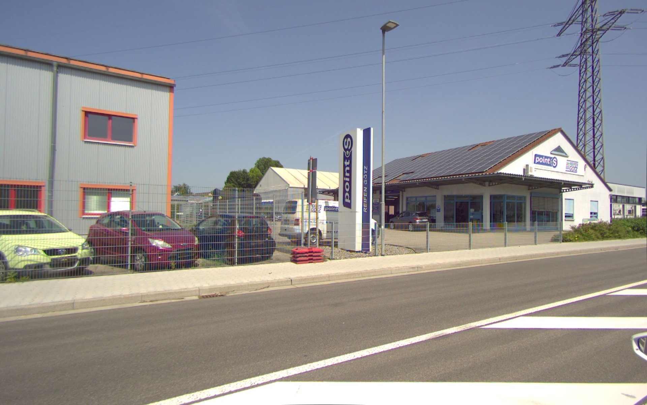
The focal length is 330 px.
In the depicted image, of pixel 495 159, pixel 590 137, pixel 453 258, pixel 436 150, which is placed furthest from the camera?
pixel 590 137

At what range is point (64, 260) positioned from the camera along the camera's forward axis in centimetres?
751

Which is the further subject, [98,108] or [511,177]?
[511,177]

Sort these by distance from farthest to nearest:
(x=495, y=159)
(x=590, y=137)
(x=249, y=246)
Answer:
1. (x=590, y=137)
2. (x=495, y=159)
3. (x=249, y=246)

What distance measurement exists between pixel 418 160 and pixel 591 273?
30.1m

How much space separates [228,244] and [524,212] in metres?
25.5

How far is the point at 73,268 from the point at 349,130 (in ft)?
30.9

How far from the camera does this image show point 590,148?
138 ft

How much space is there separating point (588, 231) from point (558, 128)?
46.3 feet

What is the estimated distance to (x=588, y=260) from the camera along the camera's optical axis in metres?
10.8

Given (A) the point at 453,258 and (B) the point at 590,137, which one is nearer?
(A) the point at 453,258

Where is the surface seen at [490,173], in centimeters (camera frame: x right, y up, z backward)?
(1089, 201, -2200)

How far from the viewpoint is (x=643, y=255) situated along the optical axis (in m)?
12.0

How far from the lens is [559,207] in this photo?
97.5 feet

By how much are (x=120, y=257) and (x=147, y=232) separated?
3.64 feet

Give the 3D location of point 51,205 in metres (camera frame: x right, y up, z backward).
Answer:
(-11.18, 0.00, -13.51)

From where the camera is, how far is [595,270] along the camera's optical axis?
8.81 metres

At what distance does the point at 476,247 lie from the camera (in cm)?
1320

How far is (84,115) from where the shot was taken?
14.3 metres

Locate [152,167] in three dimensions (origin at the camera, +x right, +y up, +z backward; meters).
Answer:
(-8.11, 1.69, -15.48)

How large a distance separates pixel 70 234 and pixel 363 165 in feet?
29.5

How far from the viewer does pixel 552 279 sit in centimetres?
751

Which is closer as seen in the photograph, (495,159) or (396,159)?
(495,159)
